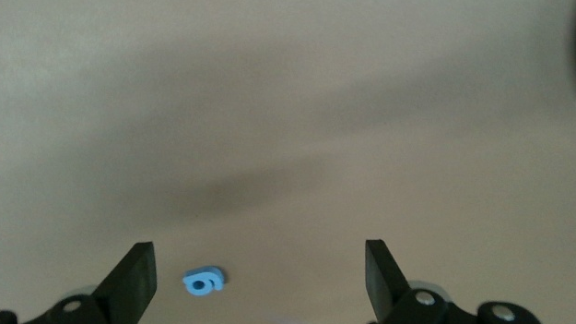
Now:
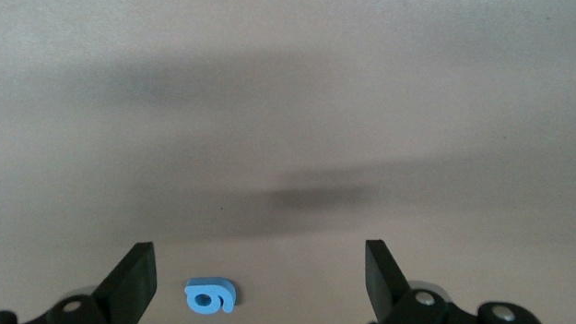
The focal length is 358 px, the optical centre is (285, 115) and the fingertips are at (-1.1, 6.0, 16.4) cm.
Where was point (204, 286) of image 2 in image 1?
[198, 274]
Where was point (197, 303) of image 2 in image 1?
[194, 287]
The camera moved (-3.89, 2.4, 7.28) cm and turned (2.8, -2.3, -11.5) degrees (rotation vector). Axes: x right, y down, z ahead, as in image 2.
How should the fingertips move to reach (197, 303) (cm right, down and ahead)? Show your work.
In image 1: (194, 287)
Lens distortion: small
Corrected for the turn = (194, 287) rotated by (-2.8, 2.3, 11.5) degrees = (173, 286)
Disparity in x = 173 - 197 = -24 px
Pixels from centre = 173 - 285 = -112 px
Depth = (focal length * move right - pixels from centre * move ahead) / disparity = (358 * (-3.89) - (-112) * 7.28) / (-24) = (-1392.62 - (-815.36)) / (-24) = -577.26 / (-24) = 24.1 cm
Right of the camera = (x - centre x) * depth / focal length = (197 - 285) * 24.1 / 358 = -5.9 cm
Down from the camera = (y - centre y) * depth / focal length = (303 - 115) * 24.1 / 358 = 12.7 cm
From the fingertips = (right, down, depth) - fingertips = (-5.9, 12.7, 24.1) - (-1.1, 6.0, 16.4) = (-4.8, 6.7, 7.7) cm
Between the fingers? no
